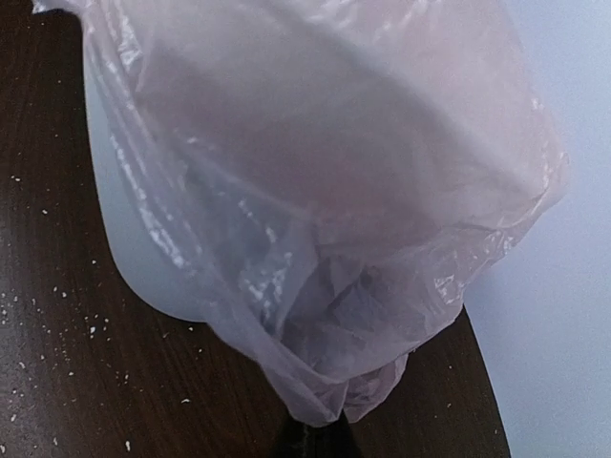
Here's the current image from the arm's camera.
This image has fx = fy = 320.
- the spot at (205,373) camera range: 262 mm
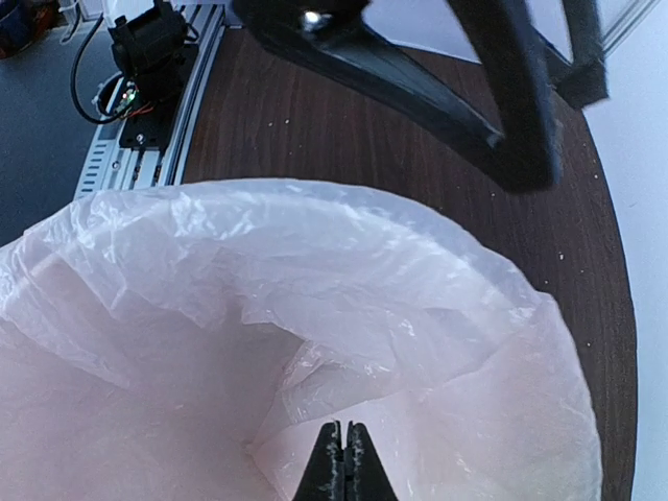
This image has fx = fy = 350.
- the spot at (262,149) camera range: 422 mm
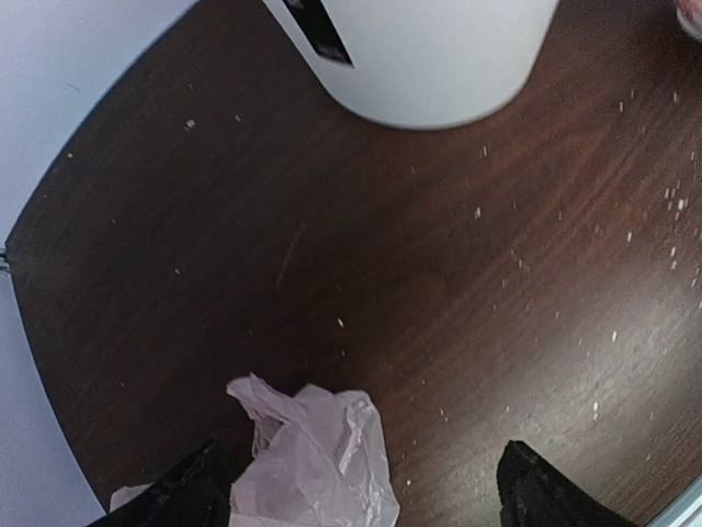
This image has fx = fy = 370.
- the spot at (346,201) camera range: 265 mm
